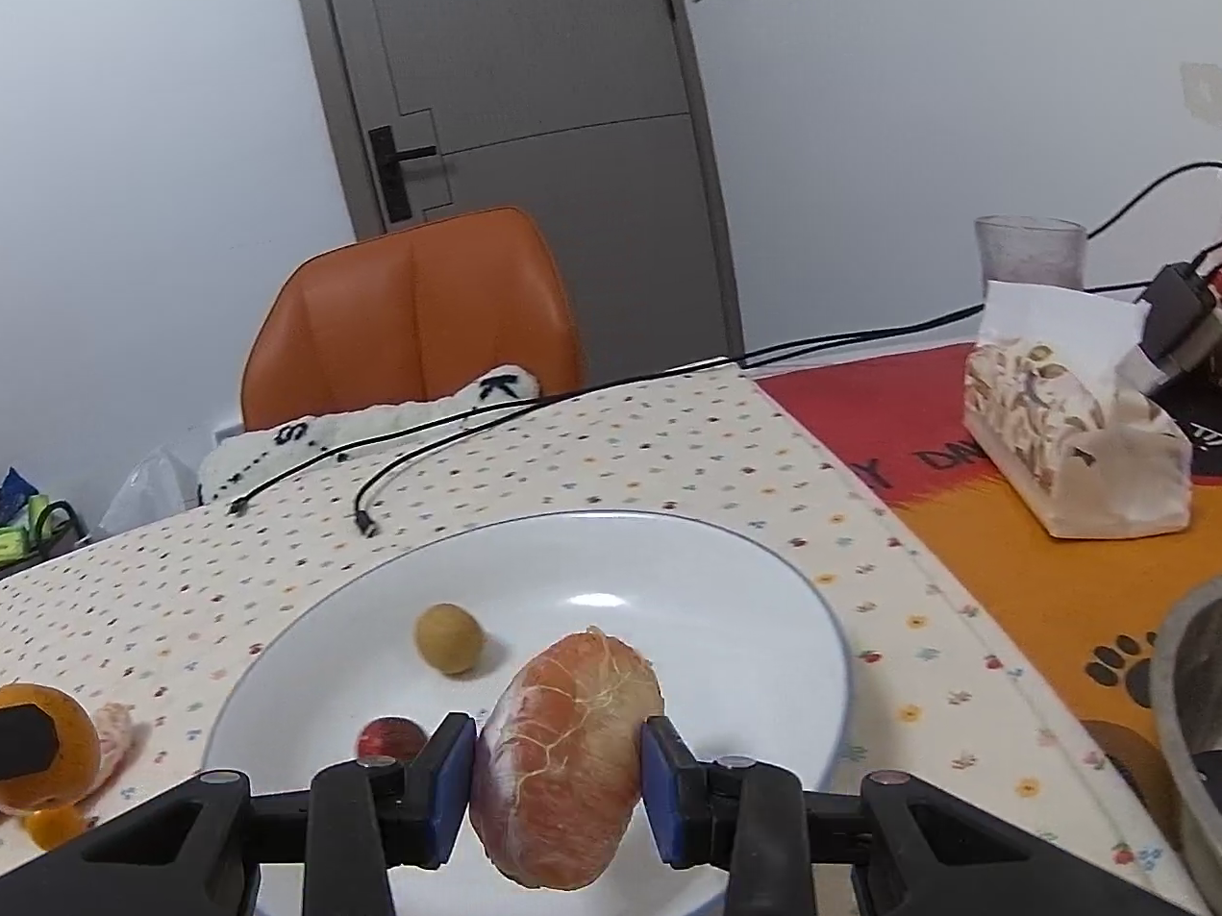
**Does the peeled segment at <554, 776> or the small yellow-green fruit at <447, 637> sit farther from the camera?**
The small yellow-green fruit sits farther back.

